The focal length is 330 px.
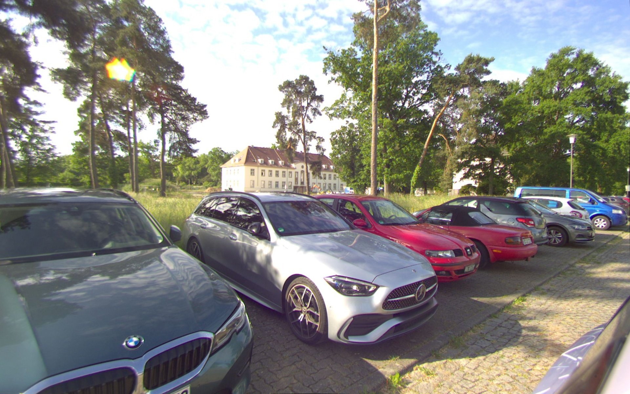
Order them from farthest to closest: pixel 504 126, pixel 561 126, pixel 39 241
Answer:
pixel 561 126 → pixel 504 126 → pixel 39 241

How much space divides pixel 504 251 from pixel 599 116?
7210 centimetres

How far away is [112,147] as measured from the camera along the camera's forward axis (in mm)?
48352

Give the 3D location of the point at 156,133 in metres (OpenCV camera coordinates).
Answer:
(-19.30, -7.13, 40.66)

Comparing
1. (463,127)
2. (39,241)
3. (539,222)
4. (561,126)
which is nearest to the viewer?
(39,241)

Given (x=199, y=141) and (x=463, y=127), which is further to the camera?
(x=199, y=141)

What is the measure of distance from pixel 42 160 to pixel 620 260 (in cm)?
10138

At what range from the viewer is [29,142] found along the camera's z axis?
259 feet

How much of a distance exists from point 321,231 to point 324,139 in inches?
2196

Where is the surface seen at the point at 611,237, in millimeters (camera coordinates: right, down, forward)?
(11262, 1600, 12209)

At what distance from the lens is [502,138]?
2215 inches

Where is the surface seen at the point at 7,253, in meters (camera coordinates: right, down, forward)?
(-2.94, 0.56, 3.16)

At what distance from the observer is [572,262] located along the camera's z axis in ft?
24.5

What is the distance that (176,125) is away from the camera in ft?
156

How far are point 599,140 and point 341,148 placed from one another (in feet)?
151

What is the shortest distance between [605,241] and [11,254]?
595 inches

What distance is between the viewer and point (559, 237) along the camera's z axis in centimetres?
1002

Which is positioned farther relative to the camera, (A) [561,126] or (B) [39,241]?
(A) [561,126]

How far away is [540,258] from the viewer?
25.7 ft

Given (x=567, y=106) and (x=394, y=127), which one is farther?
(x=567, y=106)

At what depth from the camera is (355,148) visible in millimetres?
77695

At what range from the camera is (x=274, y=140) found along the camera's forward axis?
57403 millimetres

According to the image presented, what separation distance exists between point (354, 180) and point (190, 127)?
41100 millimetres
